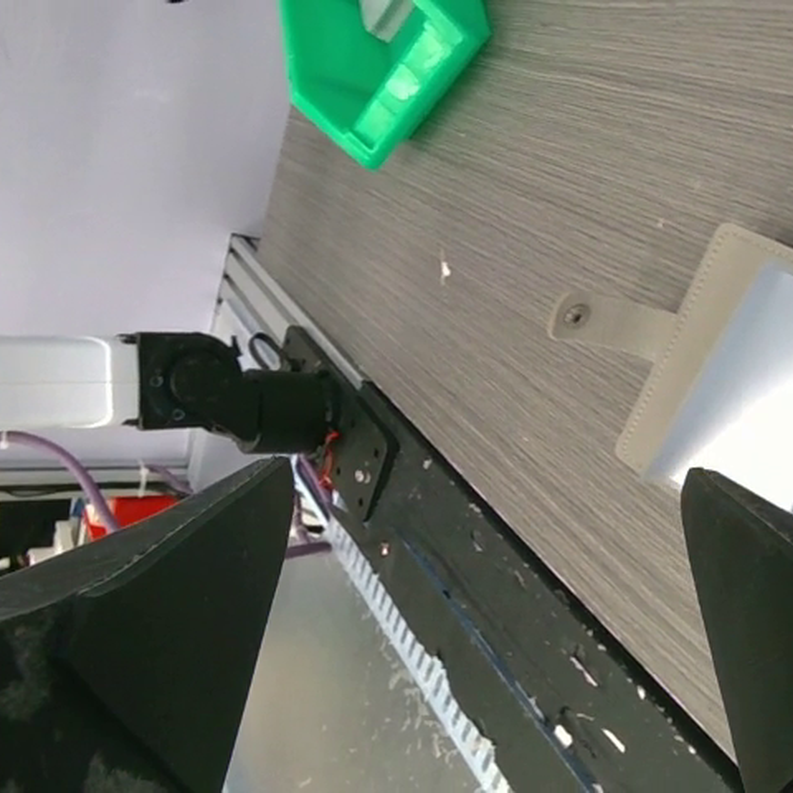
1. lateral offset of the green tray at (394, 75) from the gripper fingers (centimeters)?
Left: 5.7 cm
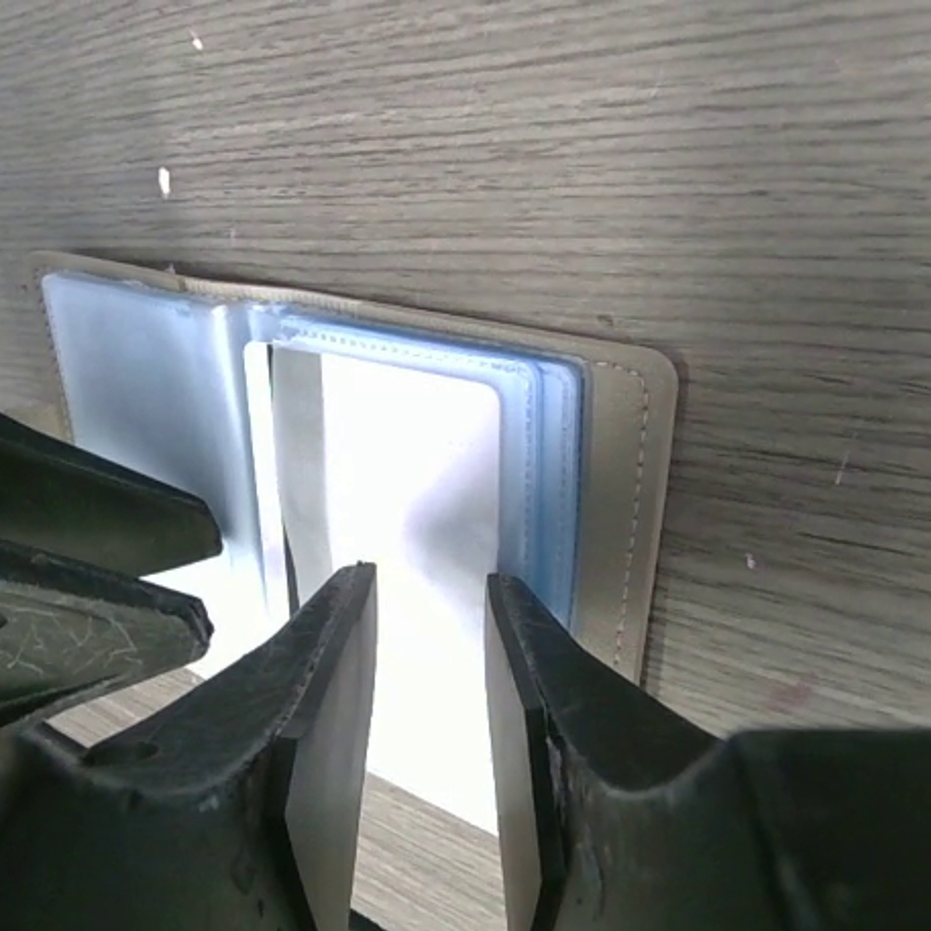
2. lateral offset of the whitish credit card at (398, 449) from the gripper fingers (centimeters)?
Left: 0.4 cm
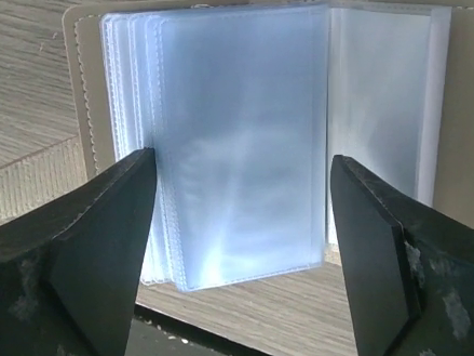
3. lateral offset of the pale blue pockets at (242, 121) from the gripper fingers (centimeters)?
Right: 0.1 cm
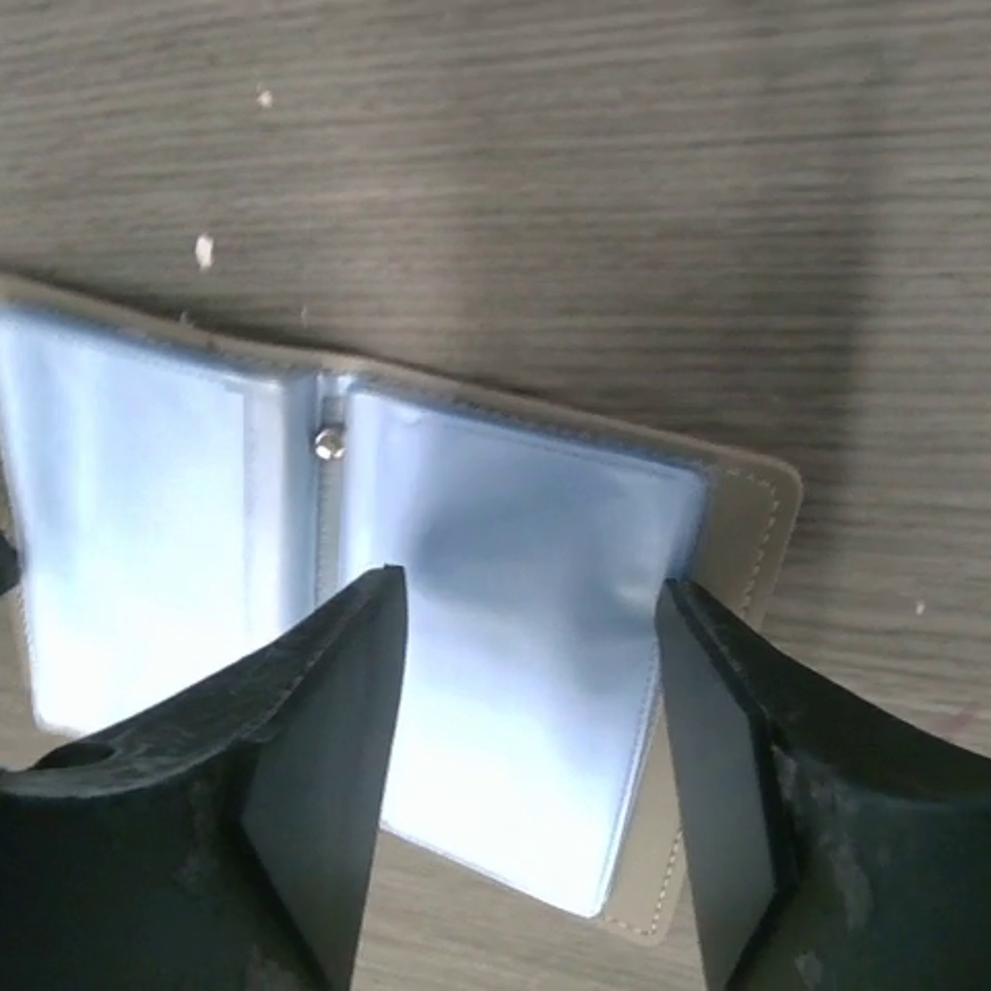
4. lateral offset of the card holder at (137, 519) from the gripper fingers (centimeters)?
Left: 7.4 cm
